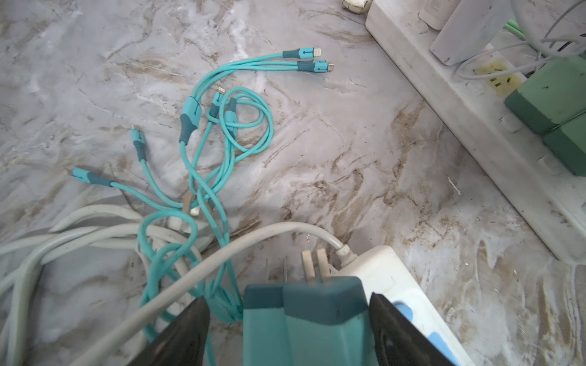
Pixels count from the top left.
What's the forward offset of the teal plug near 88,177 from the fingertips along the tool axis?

8.6 centimetres.

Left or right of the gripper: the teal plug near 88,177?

Left.

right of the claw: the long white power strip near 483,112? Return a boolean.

True

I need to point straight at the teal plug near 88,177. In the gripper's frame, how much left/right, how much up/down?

Left 15.8 centimetres; up 2.4 centimetres.

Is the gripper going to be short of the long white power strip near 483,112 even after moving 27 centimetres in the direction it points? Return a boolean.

False

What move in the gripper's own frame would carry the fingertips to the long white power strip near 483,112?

Right 17.2 centimetres; up 6.4 centimetres; forward 12.9 centimetres.

